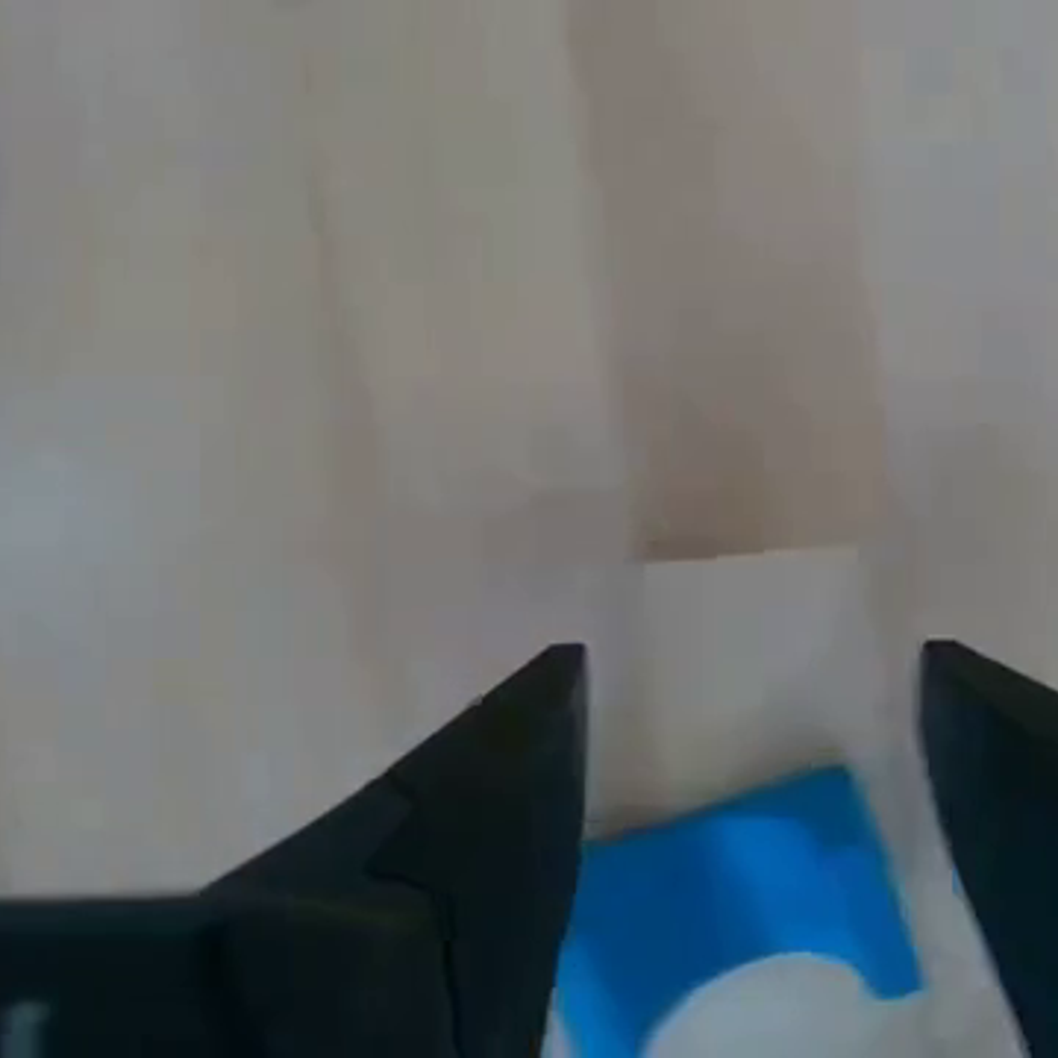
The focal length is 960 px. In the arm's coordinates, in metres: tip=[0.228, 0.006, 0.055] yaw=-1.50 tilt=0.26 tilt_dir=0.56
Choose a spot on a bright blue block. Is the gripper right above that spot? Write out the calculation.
Bright blue block: pixel (715, 865)
Spot straight below the gripper: (772, 574)
Gap right in the picture ≈ -0.009 m
Gap up in the picture ≈ -0.057 m
Picture right, in the arm's axes = (cos(yaw), sin(yaw)) = (cos(-1.50), sin(-1.50)) = (0.071, -0.997)
Picture up, in the arm's axes = (-sin(yaw), cos(yaw)) = (0.997, 0.071)
Move = gap right × picture right + gap up × picture up = -0.009 × (0.071, -0.997) + (-0.057) × (0.997, 0.071) = (-0.057, 0.005) m
Target = tip + move = (0.228, 0.006) + (-0.057, 0.005) = (0.171, 0.011) m
Length of the move = √((-0.057)² + 0.005²) = 0.057 m
Lined up (within 0.02 m)? 0.057 ≥ 0.02, so no
